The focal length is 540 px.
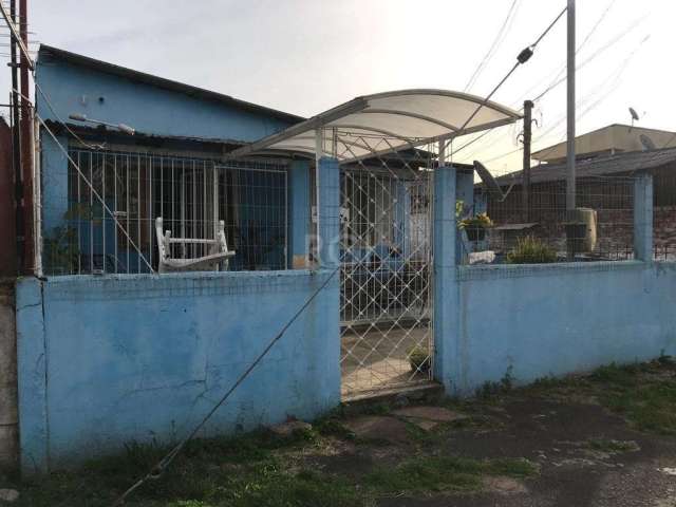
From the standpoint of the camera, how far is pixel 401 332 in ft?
24.1

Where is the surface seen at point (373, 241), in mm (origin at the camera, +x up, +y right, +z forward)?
(138, 403, 6191)

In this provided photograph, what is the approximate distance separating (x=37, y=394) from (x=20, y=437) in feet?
0.97

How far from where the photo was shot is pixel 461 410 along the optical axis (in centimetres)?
516

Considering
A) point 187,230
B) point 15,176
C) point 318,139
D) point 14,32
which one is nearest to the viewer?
point 14,32

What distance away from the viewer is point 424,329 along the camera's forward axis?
6.86m

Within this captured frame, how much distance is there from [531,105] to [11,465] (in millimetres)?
12925

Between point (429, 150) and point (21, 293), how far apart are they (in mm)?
4344

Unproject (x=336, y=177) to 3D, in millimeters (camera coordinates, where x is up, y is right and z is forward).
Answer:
(664, -14, 4777)

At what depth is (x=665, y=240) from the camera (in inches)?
459

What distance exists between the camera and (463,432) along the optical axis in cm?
463

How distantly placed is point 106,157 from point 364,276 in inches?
128

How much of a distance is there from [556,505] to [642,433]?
1833 millimetres

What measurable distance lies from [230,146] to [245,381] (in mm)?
4015

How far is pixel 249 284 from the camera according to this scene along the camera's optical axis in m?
4.37

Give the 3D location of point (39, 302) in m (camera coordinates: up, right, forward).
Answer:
(-0.33, -1.98, 3.60)

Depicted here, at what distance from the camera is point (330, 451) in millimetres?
4148

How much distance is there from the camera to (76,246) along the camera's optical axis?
16.1 feet

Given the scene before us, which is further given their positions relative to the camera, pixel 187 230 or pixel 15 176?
pixel 187 230

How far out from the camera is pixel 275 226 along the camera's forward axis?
805 centimetres

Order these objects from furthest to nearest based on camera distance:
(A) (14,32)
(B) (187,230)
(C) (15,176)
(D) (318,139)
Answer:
(B) (187,230) > (D) (318,139) > (C) (15,176) > (A) (14,32)

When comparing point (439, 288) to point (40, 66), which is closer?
point (439, 288)

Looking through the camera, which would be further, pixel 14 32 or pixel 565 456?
pixel 565 456
